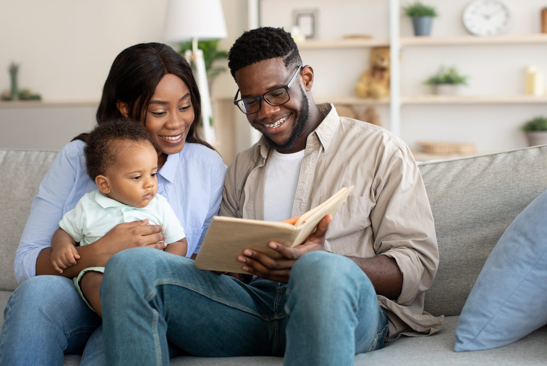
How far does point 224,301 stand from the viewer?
1.19 meters

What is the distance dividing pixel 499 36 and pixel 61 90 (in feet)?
13.1

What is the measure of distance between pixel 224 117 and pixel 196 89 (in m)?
2.89

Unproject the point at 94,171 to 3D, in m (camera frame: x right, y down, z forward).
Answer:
(-0.52, -0.03, 1.43)

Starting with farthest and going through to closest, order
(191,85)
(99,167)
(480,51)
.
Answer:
1. (480,51)
2. (191,85)
3. (99,167)

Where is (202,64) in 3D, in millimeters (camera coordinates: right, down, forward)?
(-542, -898, 3783)

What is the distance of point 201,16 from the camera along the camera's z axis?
3.48 metres

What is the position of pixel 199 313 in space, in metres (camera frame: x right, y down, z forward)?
(-0.17, 0.30, 1.16)

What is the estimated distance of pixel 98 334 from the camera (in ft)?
4.24

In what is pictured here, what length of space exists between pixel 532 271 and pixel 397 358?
353 mm

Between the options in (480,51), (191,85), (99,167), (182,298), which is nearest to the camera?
(182,298)

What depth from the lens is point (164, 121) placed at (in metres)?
1.59

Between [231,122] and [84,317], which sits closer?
[84,317]

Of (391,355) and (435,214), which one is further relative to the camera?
(435,214)

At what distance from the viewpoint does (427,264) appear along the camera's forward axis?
1.31m

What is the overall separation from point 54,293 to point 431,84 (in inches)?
148

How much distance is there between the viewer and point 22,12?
15.7 ft

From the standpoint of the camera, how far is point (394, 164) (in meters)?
1.39

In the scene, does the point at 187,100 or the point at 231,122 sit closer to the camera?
the point at 187,100

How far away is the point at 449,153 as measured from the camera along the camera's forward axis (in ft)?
13.5

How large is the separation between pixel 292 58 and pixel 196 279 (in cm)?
78

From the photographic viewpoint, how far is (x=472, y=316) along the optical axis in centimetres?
112

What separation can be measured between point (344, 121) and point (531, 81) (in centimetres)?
318
